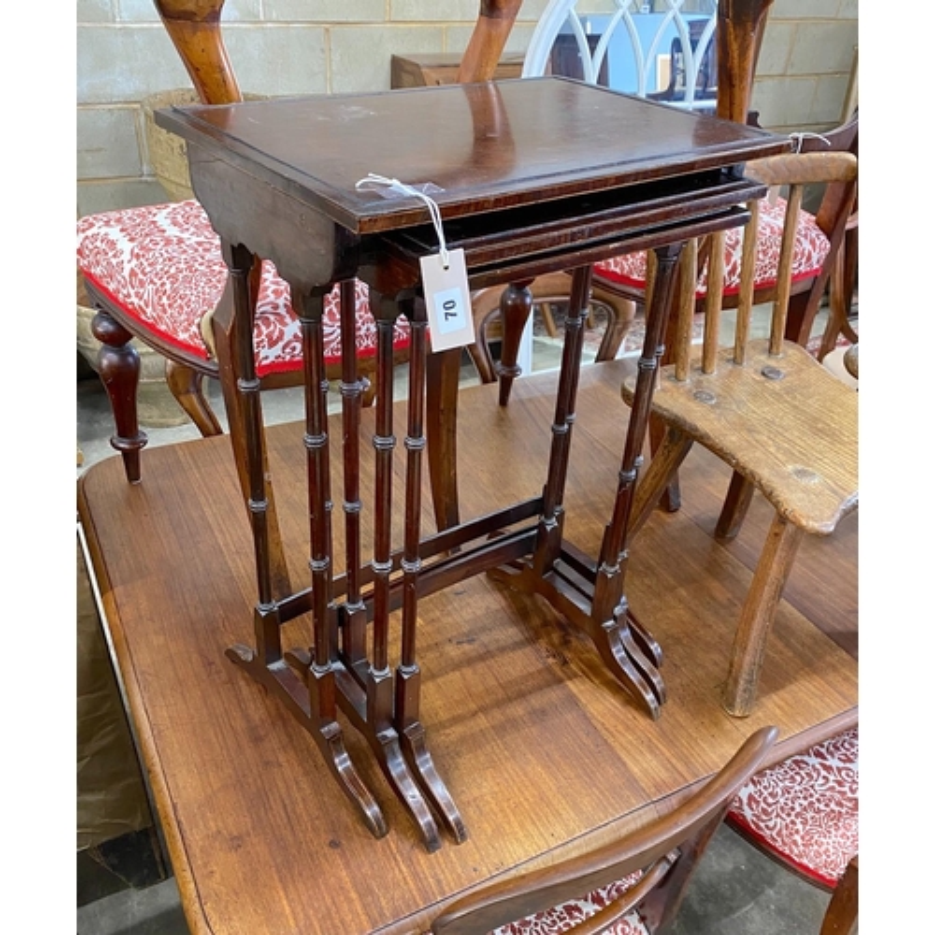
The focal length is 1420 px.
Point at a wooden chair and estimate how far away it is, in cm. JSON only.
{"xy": [758, 412], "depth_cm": 157.7}
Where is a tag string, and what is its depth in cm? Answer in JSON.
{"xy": [414, 193], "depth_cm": 107.5}
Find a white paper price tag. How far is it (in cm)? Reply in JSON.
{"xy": [447, 302], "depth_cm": 109.7}
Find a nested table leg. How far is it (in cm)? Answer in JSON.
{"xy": [320, 533], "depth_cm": 129.6}
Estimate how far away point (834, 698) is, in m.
1.497
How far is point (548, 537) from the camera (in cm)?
157.4
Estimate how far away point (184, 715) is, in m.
1.437
